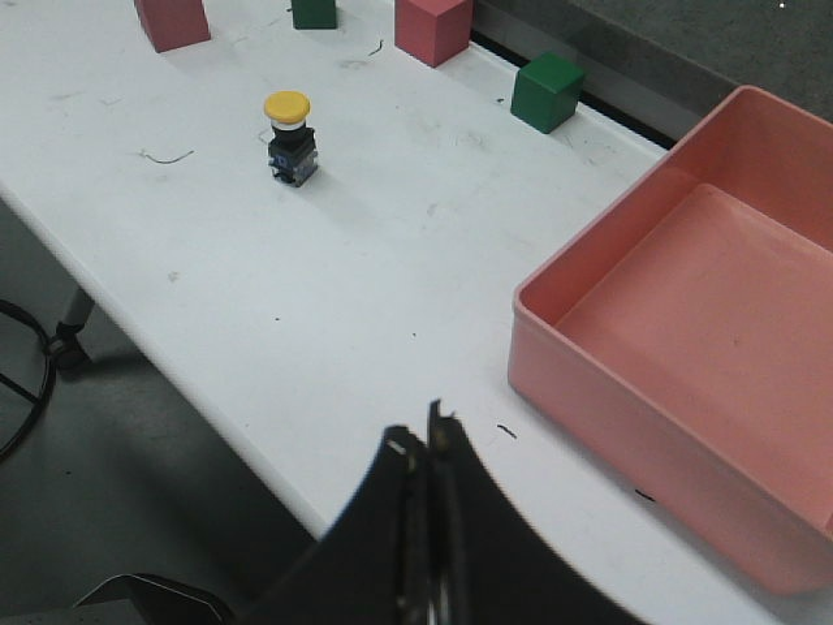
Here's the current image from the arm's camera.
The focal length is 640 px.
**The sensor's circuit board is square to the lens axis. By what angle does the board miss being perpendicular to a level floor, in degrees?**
55°

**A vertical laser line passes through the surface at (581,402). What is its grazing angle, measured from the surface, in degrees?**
4°

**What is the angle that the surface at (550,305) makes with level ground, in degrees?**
86°

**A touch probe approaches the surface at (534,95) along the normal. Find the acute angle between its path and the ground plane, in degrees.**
0°

